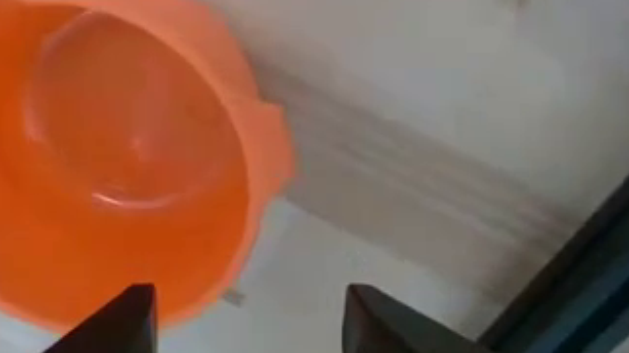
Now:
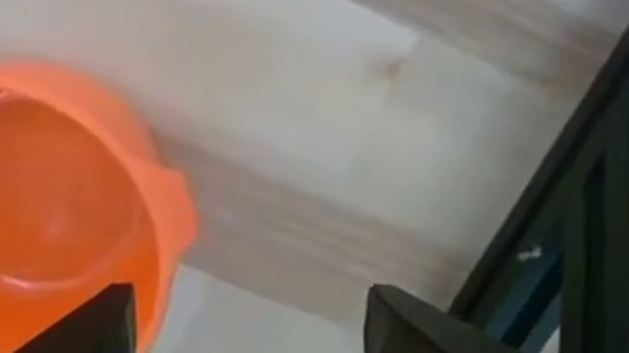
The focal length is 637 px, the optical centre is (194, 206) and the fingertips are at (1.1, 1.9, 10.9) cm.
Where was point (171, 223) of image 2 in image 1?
[263, 160]
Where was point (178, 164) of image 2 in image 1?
[277, 96]
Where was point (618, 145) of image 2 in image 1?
out of view
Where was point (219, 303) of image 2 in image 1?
[304, 237]
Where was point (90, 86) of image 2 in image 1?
[189, 8]
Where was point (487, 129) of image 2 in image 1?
out of view
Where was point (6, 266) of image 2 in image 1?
[99, 182]
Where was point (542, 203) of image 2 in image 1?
out of view
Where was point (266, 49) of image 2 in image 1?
out of view
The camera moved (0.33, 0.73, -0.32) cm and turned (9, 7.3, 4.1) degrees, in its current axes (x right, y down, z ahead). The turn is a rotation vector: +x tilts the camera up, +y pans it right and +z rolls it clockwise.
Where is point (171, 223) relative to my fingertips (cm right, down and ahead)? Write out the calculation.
Match in image 1: (263, 160)
Lens distortion: small
With the camera's turn undone = (263, 160) rotated by (-9, -7.3, -4.1) degrees = (182, 258)
Disparity in y = 258 − 223 = 35 px
Pixels from centre = 258 − 206 = 52 px
Depth = (focal length × move down − pixels from centre × move ahead) / disparity = (637 × 0.73 − 52 × (-0.32)) / 35 = (465.01 − (-16.64)) / 35 = 481.65 / 35 = 13.8 cm
Right of the camera = (x − centre x) × depth / focal length = (171 − 194) × 13.8 / 637 = -0.5 cm
Down from the camera = (y − centre y) × depth / focal length = (223 − 206) × 13.8 / 637 = 0.4 cm
From the fingertips = (right, down, depth) − fingertips = (-0.5, 0.4, 13.8) − (1.1, 1.9, 10.9) = (-1.6, -1.5, 2.9) cm
Between the fingers? no
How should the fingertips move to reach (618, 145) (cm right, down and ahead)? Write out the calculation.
Match in image 1: out of view, so can't triangulate
Estimated depth ≈ 14.4 cm
Right of the camera = (x − centre x) × depth / focal length = (618 − 194) × 14.4 / 637 = 9.6 cm
Down from the camera = (y − centre y) × depth / focal length = (145 − 206) × 14.4 / 637 = -1.4 cm
From the fingertips = (right, down, depth) − fingertips = (9.6, -1.4, 14.4) − (1.1, 1.9, 10.9) = (8.5, -3.3, 3.5) cm
Between the fingers? no
